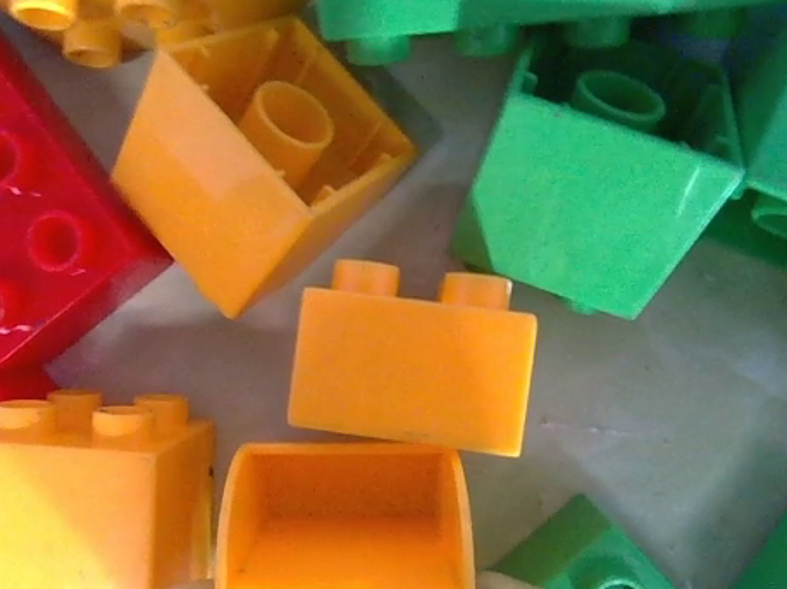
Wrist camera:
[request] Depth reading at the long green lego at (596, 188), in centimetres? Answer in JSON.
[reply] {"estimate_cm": 9.1}
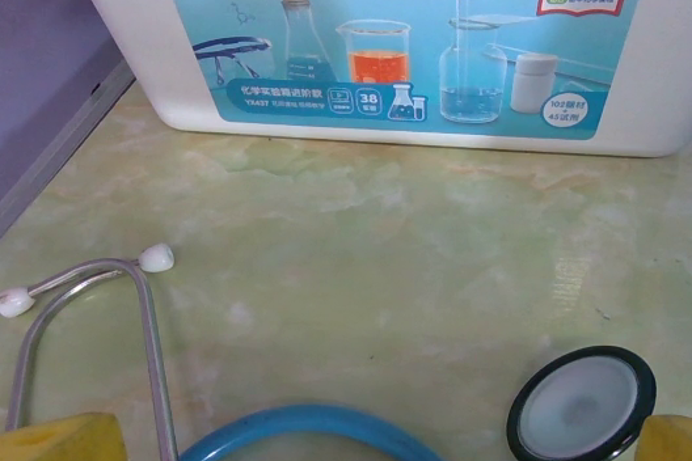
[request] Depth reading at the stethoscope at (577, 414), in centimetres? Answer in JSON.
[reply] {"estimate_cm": 14.6}
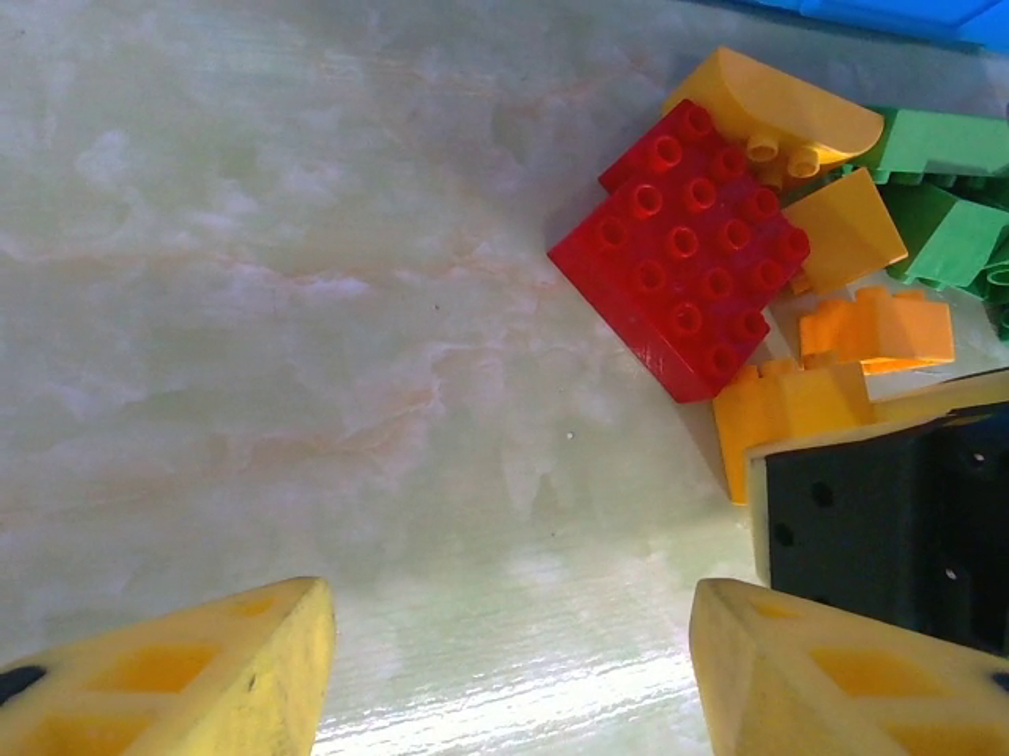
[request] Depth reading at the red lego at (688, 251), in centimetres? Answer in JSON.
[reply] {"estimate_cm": 17.8}
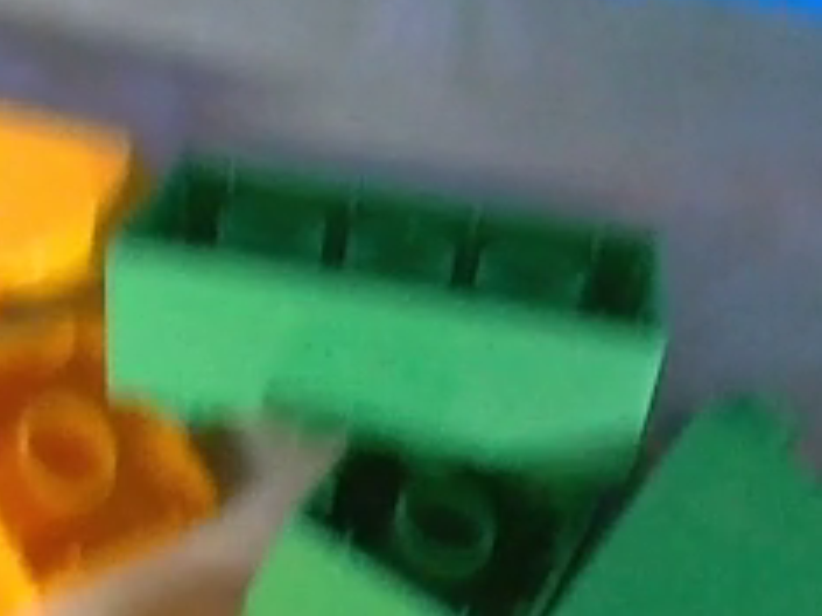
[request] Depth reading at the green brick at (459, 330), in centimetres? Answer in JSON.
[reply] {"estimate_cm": 15.5}
